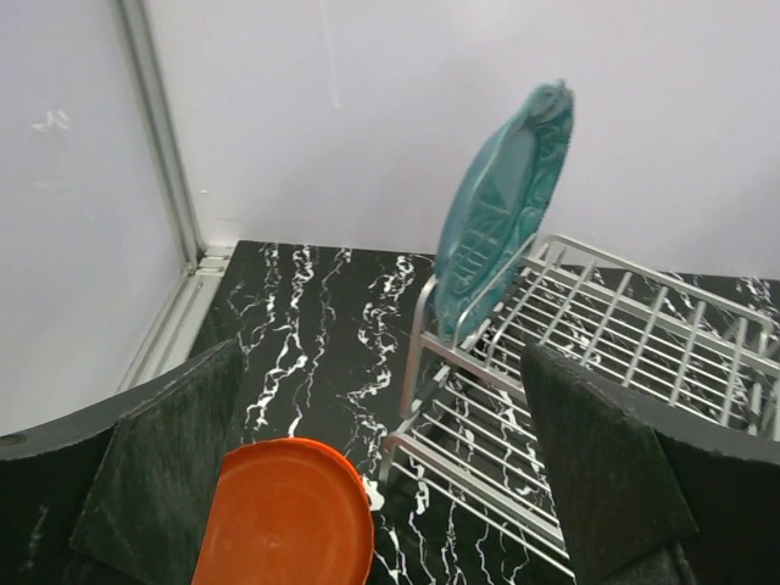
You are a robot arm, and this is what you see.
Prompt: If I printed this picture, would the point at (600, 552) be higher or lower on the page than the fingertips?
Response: Lower

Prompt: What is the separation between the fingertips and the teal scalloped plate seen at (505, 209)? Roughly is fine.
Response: 282 millimeters

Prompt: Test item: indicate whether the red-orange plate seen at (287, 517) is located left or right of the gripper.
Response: Left

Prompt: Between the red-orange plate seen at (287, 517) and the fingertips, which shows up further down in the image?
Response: The red-orange plate seen at (287, 517)

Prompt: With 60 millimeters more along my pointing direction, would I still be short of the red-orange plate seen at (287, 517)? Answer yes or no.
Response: No

